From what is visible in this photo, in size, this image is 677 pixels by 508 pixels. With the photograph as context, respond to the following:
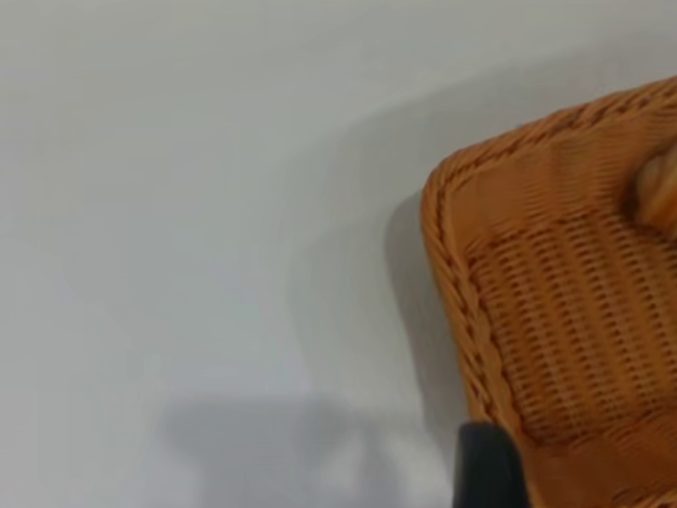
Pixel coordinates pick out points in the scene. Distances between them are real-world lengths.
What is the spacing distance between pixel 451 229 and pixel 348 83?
6.25 inches

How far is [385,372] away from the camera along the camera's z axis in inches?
19.57

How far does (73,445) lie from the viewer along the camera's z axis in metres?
0.482

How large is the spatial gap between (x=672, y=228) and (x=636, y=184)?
3.4 cm

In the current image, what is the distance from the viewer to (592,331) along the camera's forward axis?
1.606ft

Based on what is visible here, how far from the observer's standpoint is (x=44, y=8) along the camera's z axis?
53.5 cm

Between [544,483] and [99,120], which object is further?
[99,120]

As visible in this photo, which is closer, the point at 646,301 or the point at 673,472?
the point at 673,472

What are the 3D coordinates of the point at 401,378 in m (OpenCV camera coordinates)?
(0.038, 0.074, 0.497)

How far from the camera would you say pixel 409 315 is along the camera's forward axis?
1.656ft

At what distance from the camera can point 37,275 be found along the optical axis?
501 mm

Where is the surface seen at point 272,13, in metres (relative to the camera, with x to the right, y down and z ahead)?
(-0.041, -0.152, 0.541)

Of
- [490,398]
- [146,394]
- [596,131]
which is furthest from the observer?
[146,394]

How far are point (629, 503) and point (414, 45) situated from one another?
0.303 m

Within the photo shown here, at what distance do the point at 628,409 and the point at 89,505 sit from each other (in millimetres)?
312

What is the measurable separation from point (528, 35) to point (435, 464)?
277 mm

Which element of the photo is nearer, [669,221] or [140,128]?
[669,221]

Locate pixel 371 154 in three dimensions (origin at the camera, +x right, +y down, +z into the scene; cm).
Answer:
(2.1, -6.2, 52.5)

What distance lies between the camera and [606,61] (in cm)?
54.3

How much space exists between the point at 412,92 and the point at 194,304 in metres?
0.189

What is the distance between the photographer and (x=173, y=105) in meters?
0.526

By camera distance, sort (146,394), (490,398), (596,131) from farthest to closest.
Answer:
(146,394) → (596,131) → (490,398)

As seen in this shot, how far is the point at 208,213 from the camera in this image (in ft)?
1.682
